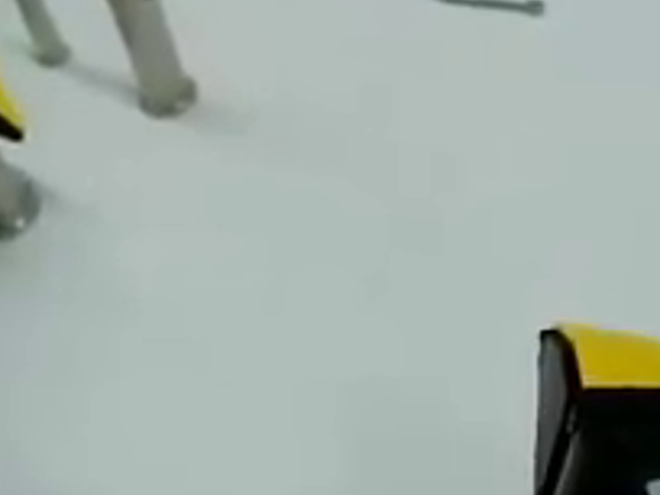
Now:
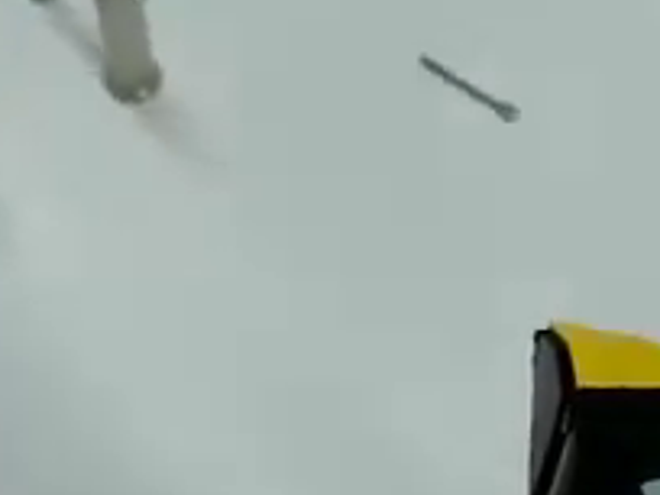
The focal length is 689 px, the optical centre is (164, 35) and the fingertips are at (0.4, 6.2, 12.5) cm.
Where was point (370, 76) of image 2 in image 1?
[391, 22]
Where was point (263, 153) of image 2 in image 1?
[314, 113]
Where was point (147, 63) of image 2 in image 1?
[179, 79]
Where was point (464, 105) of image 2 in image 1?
[488, 17]
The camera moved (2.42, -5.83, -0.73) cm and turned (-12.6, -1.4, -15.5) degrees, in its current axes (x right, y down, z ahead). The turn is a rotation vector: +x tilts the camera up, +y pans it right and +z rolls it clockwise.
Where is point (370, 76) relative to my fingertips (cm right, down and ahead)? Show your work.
Match in image 1: (391, 22)
Lens distortion: small
Corrected for the turn = (391, 22) rotated by (12.6, 1.4, 15.5) degrees = (430, -65)
Parallax in y = -65 - 76 = -141 px
Pixels from centre = -65 - 35 = -100 px
Depth = (focal length * move down - pixels from centre * move ahead) / parallax = (689 * (-5.83) - (-100) * (-0.73)) / (-141) = (-4016.87 - 73) / (-141) = -4089.87 / (-141) = 29.0 cm
Right of the camera ≈ 8.9 cm
Down from the camera ≈ 1.8 cm
Offset = (right, down, depth) - fingertips = (8.9, 1.8, 29.0) - (0.4, 6.2, 12.5) = (8.5, -4.4, 16.5) cm
Between the fingers? no
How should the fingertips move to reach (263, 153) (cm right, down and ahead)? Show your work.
Match in image 1: (314, 113)
Lens distortion: small
Corrected for the turn = (314, 113) rotated by (12.6, 1.4, 15.5) degrees = (325, 2)
Parallax in y = 2 - 153 = -151 px
Pixels from centre = 2 - 35 = -33 px
Depth = (focal length * move down - pixels from centre * move ahead) / parallax = (689 * (-5.83) - (-33) * (-0.73)) / (-151) = (-4016.87 - 24.09) / (-151) = -4040.96 / (-151) = 26.8 cm
Right of the camera = (x - centre x) * depth / focal length = (263 - 164) * 26.8 / 689 = 3.9 cm
Down from the camera = (y - centre y) * depth / focal length = (153 - 35) * 26.8 / 689 = 4.6 cm
Offset = (right, down, depth) - fingertips = (3.9, 4.6, 26.8) - (0.4, 6.2, 12.5) = (3.5, -1.6, 14.3) cm
Between the fingers? no
